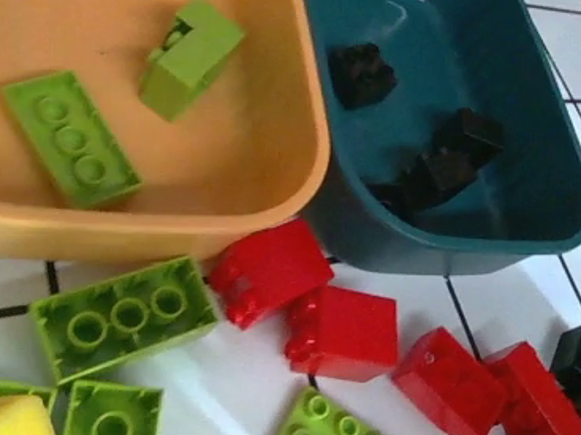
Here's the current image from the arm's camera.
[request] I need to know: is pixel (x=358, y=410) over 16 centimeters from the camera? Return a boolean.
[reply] True
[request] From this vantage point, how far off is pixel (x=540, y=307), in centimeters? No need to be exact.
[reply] About 37 centimeters
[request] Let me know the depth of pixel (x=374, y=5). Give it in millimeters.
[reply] About 423 millimeters
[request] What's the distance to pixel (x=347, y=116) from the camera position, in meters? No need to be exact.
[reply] About 0.37 meters
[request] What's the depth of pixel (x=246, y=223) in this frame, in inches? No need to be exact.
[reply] About 9 inches
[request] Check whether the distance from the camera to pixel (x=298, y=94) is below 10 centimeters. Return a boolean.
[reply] False
